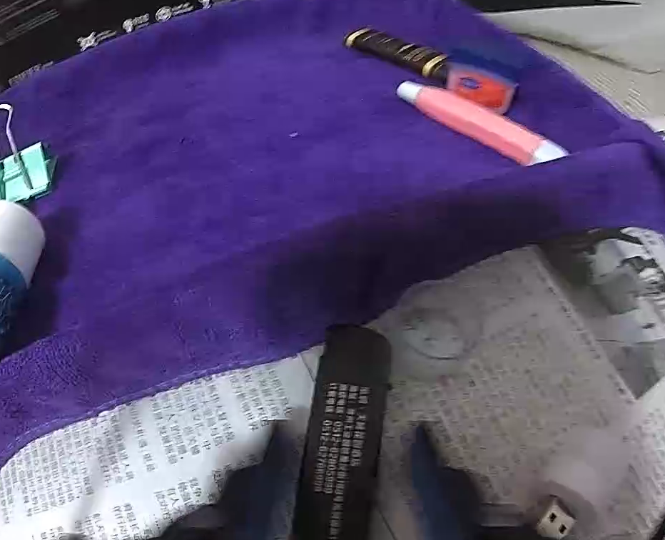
Range to the surface at (155, 48)?
a: 4.6in b: 8.9in
b: 8.9in
What's the depth of the surface at (427, 209) in this frame?
a: 10.6in b: 2.2in c: 4.9in d: 1.0in
c: 4.9in
Give me the range from the camera to the surface at (146, 447).
a: 1.8in b: 2.9in c: 7.7in d: 4.7in
d: 4.7in
What's the distance from my viewpoint to the surface at (421, 407)?
a: 2.4in b: 1.1in c: 5.0in d: 10.6in
c: 5.0in
